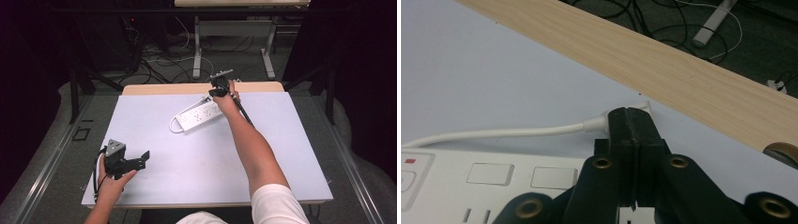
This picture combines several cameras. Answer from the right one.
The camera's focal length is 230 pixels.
> Tell me the distance between the camera and pixel (719,119). Measure in mm. Tell me briefly.
Pixel (719,119) appears at a camera distance of 226 mm.
> Measure how far pixel (485,120) and pixel (719,119) are from each other. Measure in mm. Use a full sentence.
The real-world distance between pixel (485,120) and pixel (719,119) is approximately 225 mm.
> Distance between pixel (469,6) and pixel (460,120) please
Measure in mm. Tell me briefly.
The straight-line distance between pixel (469,6) and pixel (460,120) is 217 mm.
> Checking: how far is pixel (485,120) from my camera right now (mm)? Use a full sentence.
Relative to the camera, pixel (485,120) sits at a depth of 212 mm.
> Depth reading at pixel (765,62) (mm)? Tell me briefly.
The distance between the lens and pixel (765,62) is 1102 mm.
> I want to know how far pixel (732,188) is from the camera. Measure in mm. Use a full sentence.
In this image, the depth of pixel (732,188) is roughly 168 mm.
